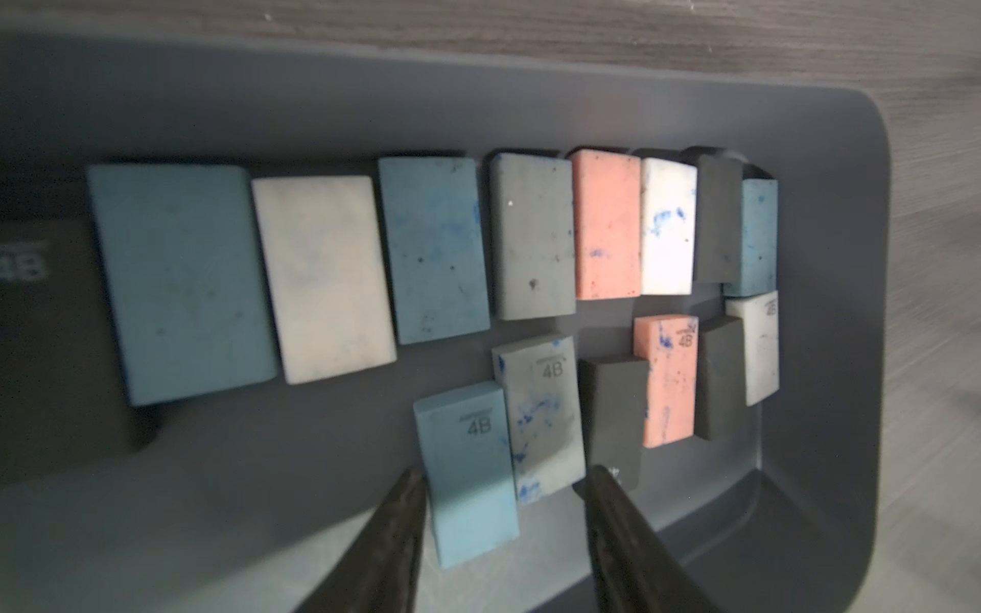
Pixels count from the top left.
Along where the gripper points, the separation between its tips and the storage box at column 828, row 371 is 5.3 centimetres.
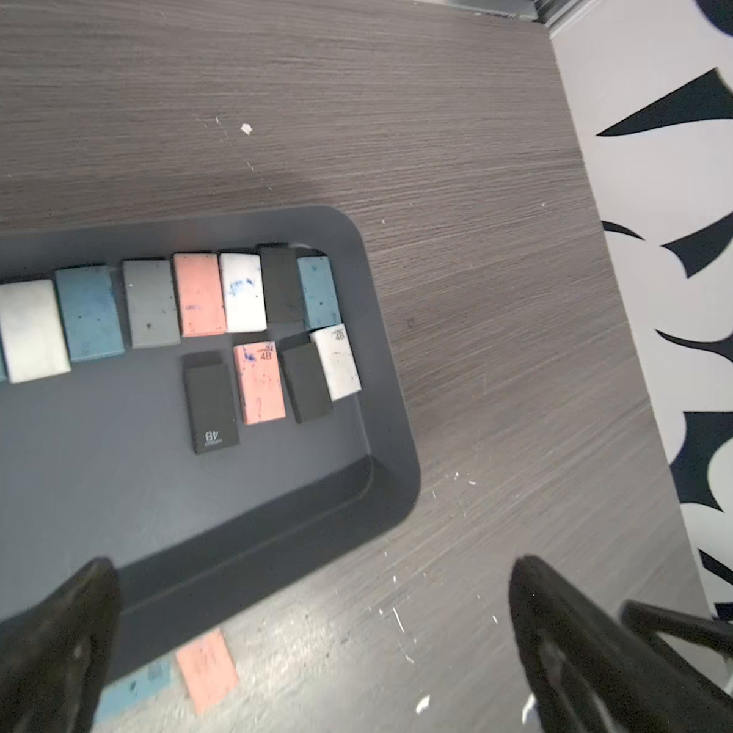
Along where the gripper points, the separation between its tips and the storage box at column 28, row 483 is 8.6 centimetres.
